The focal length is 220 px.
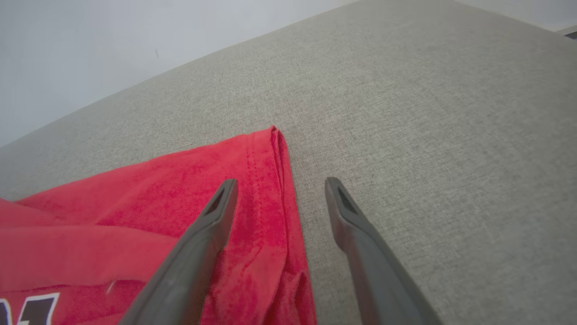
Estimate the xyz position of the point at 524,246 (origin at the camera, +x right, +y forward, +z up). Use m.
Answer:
(0.097, 0.086, -0.028)

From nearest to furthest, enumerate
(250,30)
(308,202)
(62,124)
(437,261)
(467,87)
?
1. (437,261)
2. (308,202)
3. (467,87)
4. (62,124)
5. (250,30)

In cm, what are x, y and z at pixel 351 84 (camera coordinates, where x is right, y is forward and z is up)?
(4.7, 17.0, 7.3)

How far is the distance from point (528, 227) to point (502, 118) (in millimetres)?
69

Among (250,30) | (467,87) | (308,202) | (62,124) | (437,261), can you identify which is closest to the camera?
(437,261)

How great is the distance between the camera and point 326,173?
0.414 ft

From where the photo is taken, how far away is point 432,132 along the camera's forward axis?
0.127 m

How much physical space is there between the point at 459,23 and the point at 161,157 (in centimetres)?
29.7

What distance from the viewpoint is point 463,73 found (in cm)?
15.1

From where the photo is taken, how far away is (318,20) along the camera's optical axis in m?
0.292

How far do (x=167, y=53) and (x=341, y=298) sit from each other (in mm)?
570

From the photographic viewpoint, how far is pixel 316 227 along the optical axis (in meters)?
0.113

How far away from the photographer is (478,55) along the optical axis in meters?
0.162

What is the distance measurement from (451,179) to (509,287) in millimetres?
51

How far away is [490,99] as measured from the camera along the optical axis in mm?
132

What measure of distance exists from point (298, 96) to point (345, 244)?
0.130 m

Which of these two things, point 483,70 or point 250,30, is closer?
point 483,70

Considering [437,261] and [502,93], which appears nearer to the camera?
[437,261]

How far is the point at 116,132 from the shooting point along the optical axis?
214mm

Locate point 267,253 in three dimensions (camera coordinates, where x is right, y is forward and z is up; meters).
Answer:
(-0.011, 0.110, -0.037)

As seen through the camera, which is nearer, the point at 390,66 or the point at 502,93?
the point at 502,93

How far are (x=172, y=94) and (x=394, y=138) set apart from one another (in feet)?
0.752

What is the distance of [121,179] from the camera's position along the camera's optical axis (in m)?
0.161
